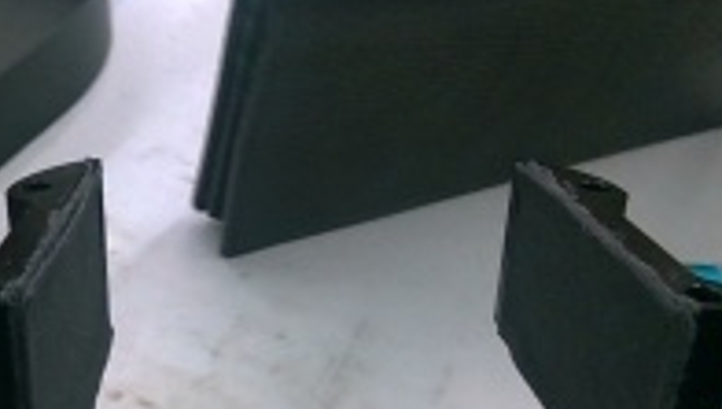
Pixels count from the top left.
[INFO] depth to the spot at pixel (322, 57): 0.174m
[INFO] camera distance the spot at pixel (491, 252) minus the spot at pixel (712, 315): 0.152m
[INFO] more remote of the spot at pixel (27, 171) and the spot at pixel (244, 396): the spot at pixel (27, 171)
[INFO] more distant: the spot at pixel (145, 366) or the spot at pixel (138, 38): the spot at pixel (138, 38)
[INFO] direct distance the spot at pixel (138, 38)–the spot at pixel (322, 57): 0.127m
